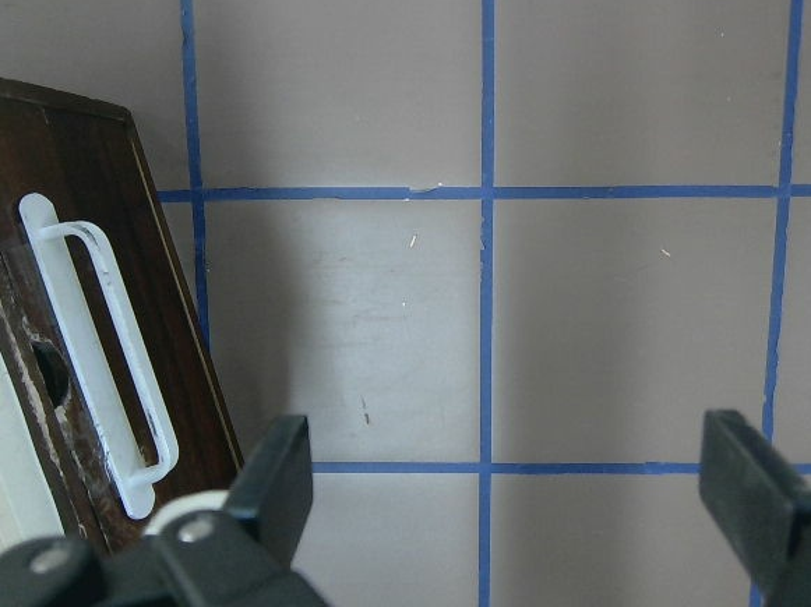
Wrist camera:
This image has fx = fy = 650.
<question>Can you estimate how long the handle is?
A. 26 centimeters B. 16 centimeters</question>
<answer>B. 16 centimeters</answer>
